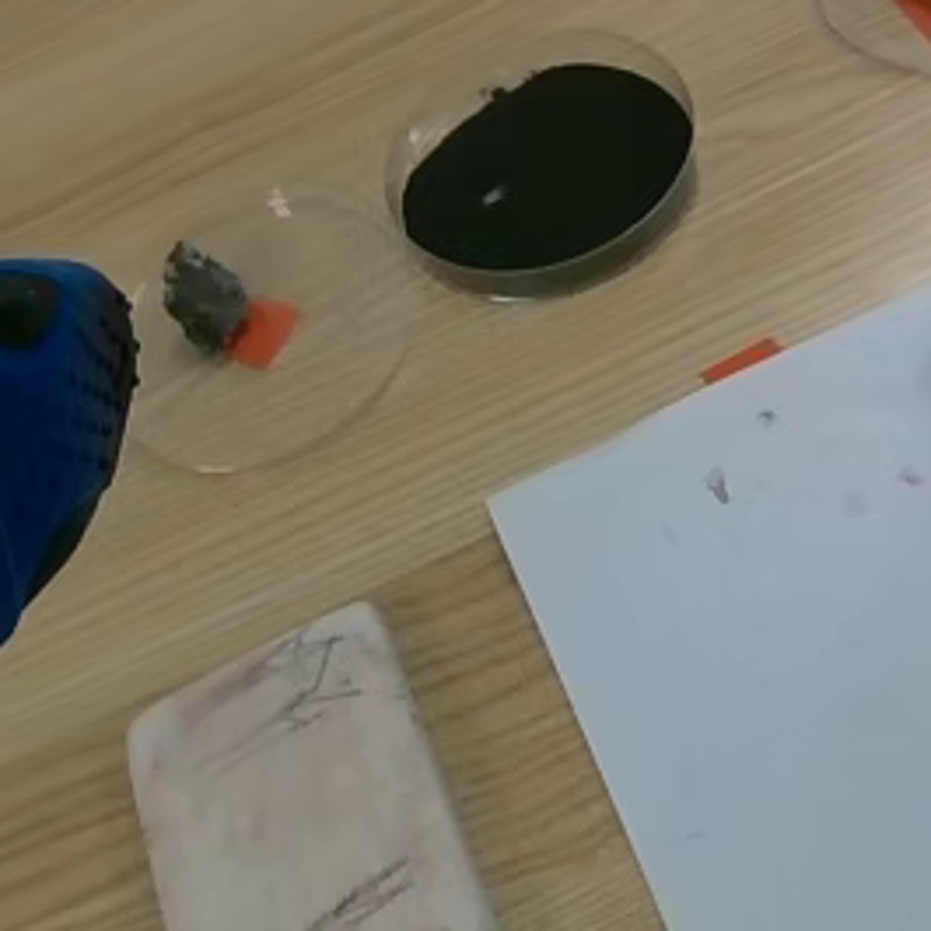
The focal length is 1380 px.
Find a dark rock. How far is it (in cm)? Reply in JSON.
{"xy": [204, 292], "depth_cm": 37.4}
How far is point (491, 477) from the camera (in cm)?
33.7
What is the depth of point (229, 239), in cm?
40.8
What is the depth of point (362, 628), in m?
0.307
